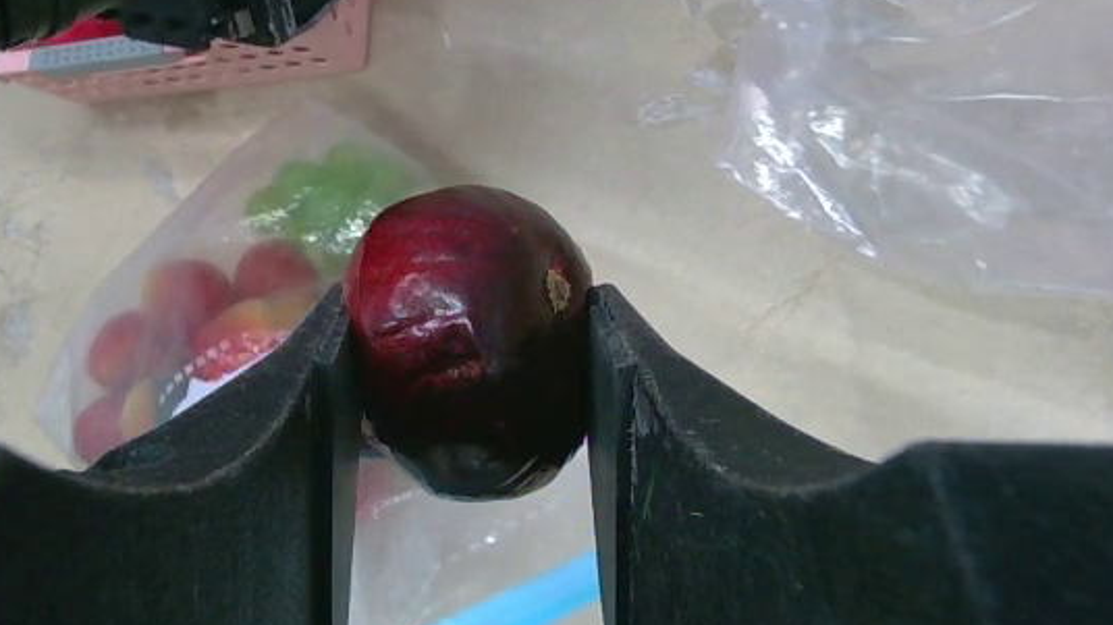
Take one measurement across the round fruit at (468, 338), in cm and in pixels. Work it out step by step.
Physical size: about 4.8 cm
Edge pixels: (468, 187), (468, 499)
Apparent size = 499 - 187 = 312 px
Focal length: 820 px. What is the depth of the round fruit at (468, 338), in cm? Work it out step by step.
Depth = focal length * physical size / apparent size = 820 * 4.8 / 312 = 12.6 cm
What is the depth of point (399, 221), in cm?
12.6
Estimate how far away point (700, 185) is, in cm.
34.4
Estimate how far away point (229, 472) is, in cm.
6.5
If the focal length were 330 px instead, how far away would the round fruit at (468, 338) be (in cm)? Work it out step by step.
Depth = focal length * physical size / apparent size = 330 * 4.8 / 312 = 5.1 cm
